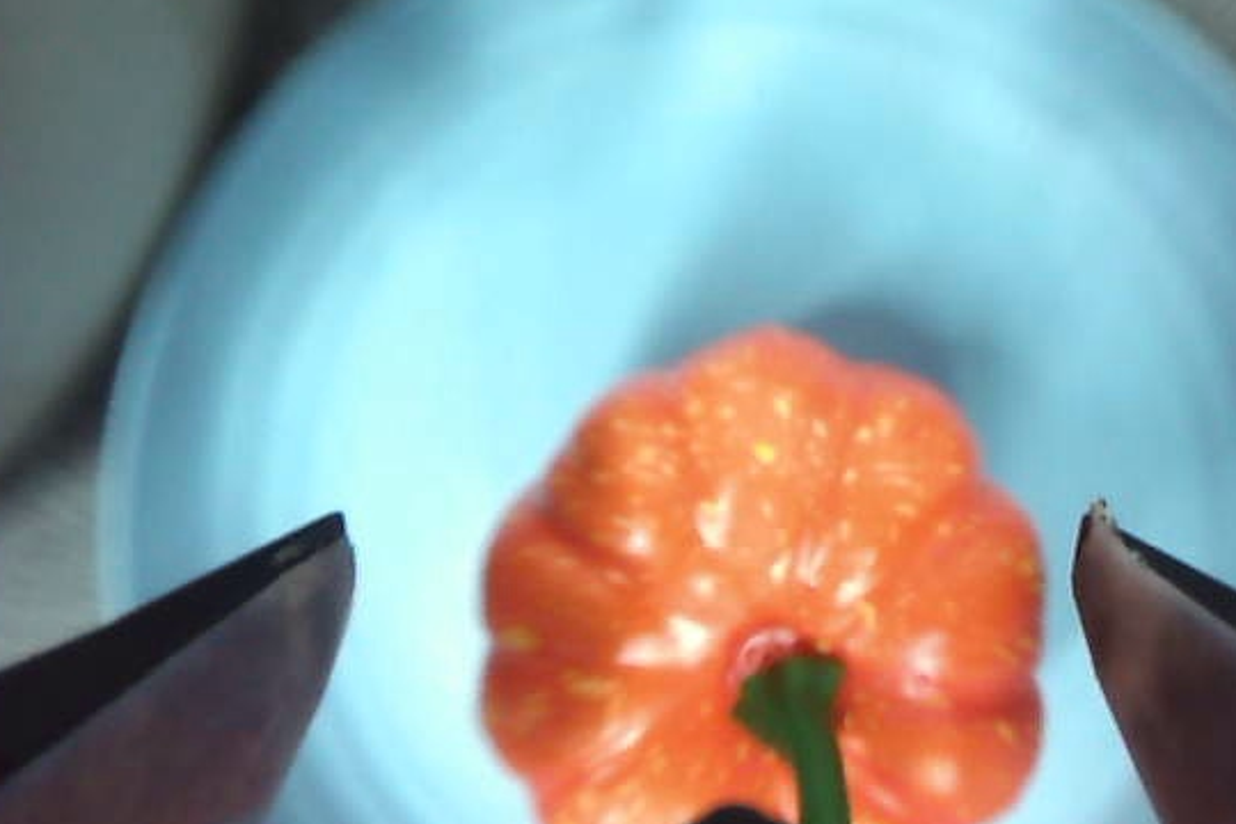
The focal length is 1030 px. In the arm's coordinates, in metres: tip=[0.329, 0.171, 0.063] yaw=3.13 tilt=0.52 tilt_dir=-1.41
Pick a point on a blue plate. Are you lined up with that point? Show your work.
Blue plate: pixel (678, 111)
Where the gripper would land: (717, 541)
Error right in the image ≈ -0.012 m
Error up in the image ≈ 0.075 m
Image right, in the arm's axes = (cos(yaw), sin(yaw)) = (cos(3.13), sin(3.13)) = (-1.000, 0.012)
Image up, in the arm's axes = (-sin(yaw), cos(yaw)) = (-0.012, -1.000)
Move = error right × image right + error up × image up = -0.012 × (-1.000, 0.012) + 0.075 × (-0.012, -1.000) = (0.011, -0.075) m
Target = tip + move = (0.329, 0.171) + (0.011, -0.075) = (0.340, 0.096) m
Distance to move = √(0.011² + (-0.075)²) = 0.076 m
Lined up (within 0.02 m)? 0.076 ≥ 0.02, so no
